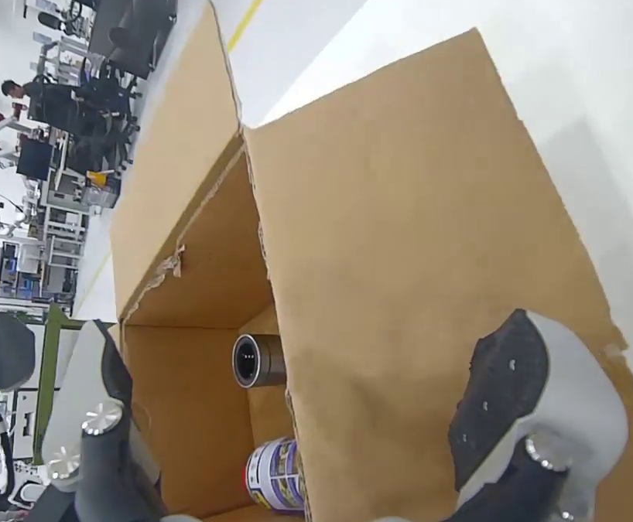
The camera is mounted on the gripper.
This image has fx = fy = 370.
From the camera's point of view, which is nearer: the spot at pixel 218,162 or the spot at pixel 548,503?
The spot at pixel 548,503.

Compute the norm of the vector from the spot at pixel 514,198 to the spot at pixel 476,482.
Roughly 11.6 centimetres.

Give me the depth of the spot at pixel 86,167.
Roughly 378.9 centimetres.

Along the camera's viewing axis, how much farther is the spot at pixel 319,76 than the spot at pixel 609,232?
Roughly 25.2 centimetres.

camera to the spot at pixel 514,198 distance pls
Roughly 15.2 centimetres.

